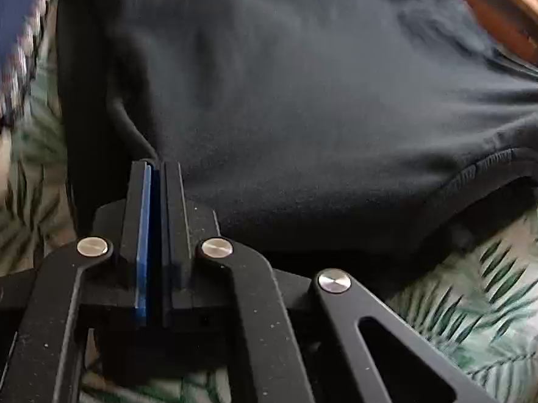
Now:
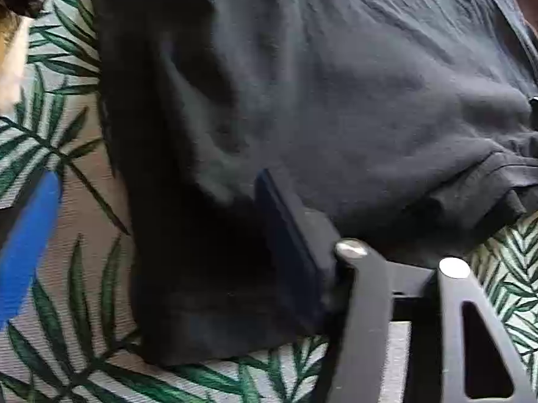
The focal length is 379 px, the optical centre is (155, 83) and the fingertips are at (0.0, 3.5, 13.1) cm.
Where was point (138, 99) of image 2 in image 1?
[100, 182]
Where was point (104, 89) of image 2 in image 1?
[71, 178]
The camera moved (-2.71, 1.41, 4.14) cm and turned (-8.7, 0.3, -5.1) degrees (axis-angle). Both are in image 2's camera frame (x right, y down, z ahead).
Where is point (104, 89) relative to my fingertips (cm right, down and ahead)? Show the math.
In image 1: (71, 178)
Lens distortion: too large to triangulate
Estimated depth ≈ 15.4 cm
Right of the camera = (x - centre x) * depth / focal length = (104 - 155) * 15.4 / 379 = -2.1 cm
Down from the camera = (y - centre y) * depth / focal length = (89 - 83) * 15.4 / 379 = 0.2 cm
Offset = (right, down, depth) - fingertips = (-2.1, 0.2, 15.4) - (0.0, 3.5, 13.1) = (-2.1, -3.3, 2.3) cm
Between the fingers? no
